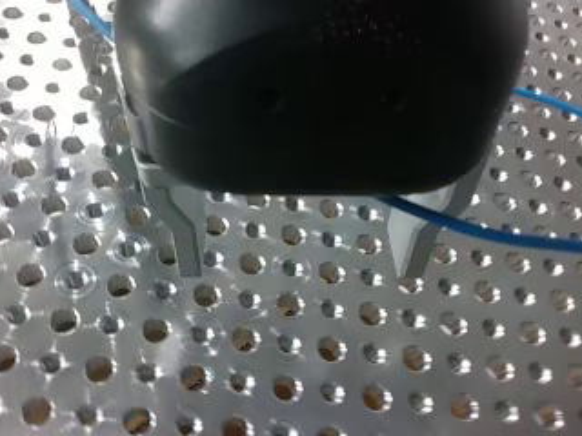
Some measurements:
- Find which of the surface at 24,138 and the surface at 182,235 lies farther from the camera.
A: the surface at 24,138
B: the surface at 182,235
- A
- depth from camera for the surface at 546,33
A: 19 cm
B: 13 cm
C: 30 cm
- C
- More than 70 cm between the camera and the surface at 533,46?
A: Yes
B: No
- B
